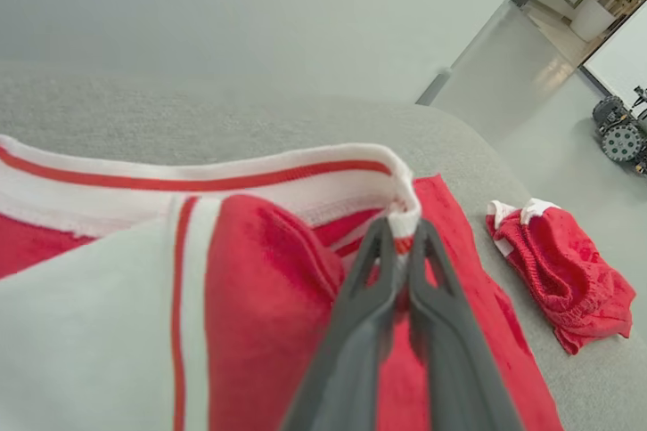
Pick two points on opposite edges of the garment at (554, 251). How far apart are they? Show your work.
Physical size ≈ 14.0 cm
Edge pixels: (525, 206), (608, 335)
Size in the image = √((608 - 525)² + (335 - 206)²) = 153 px
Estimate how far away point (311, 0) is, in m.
0.71
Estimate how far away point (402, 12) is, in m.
0.86
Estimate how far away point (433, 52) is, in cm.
104.3
